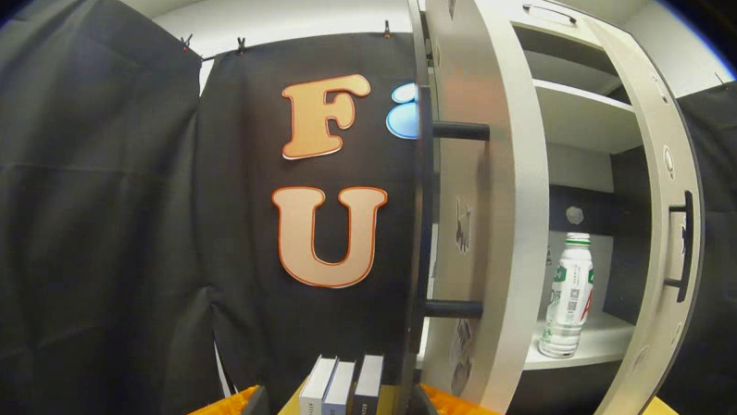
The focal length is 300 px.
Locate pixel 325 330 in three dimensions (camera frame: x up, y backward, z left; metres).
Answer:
(-0.400, -0.779, 0.122)

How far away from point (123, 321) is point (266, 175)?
0.612m

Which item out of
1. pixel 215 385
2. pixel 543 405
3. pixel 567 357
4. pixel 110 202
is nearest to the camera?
pixel 567 357

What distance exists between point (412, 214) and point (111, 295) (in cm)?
79.0

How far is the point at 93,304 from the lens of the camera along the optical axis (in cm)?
38.1

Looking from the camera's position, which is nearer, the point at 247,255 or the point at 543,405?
the point at 543,405

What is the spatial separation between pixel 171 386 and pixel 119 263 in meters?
0.434

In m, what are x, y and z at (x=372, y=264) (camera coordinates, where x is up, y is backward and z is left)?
(-0.174, -0.788, -0.012)

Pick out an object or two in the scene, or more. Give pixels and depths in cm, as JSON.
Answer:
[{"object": "white bottle", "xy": [568, 296], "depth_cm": 32.1}]

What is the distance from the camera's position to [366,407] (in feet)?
1.074

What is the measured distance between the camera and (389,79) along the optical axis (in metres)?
0.857

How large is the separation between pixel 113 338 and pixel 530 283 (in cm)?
75.7

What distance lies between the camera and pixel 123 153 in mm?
515

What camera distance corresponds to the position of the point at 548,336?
0.332 m

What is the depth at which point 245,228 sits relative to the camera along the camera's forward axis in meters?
0.834

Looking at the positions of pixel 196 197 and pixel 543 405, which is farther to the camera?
pixel 196 197

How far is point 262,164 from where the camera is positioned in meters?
0.856

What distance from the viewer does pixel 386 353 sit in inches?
29.82
